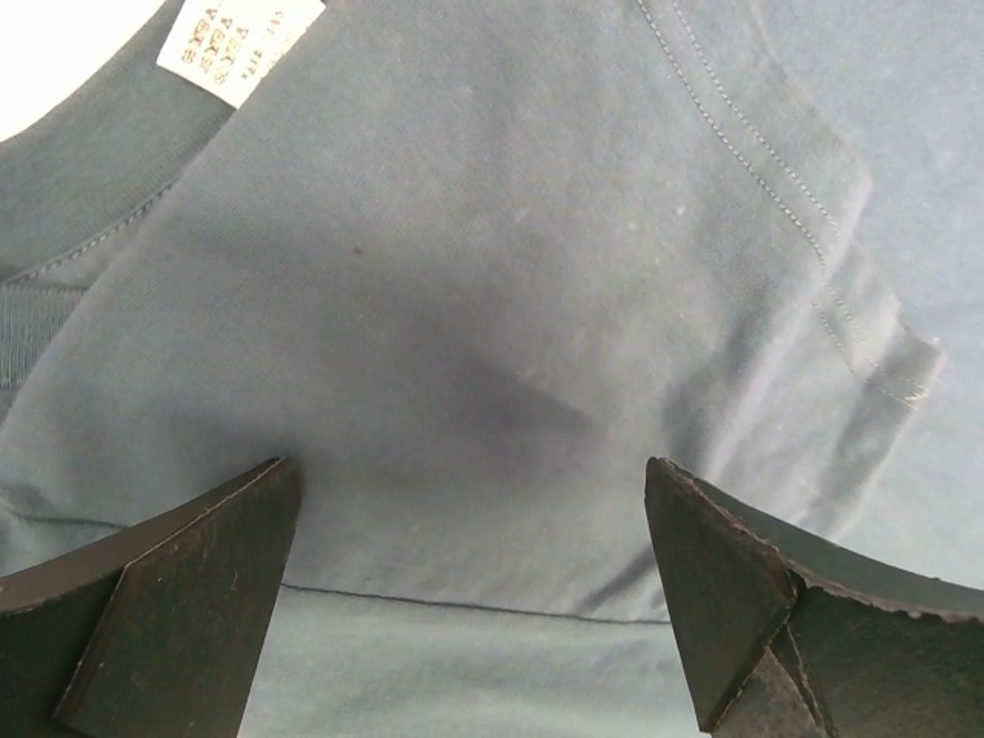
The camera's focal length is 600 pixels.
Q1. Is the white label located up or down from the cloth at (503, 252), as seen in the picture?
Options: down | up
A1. up

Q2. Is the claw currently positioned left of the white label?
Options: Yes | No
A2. No

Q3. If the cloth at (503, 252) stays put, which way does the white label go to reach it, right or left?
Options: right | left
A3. right

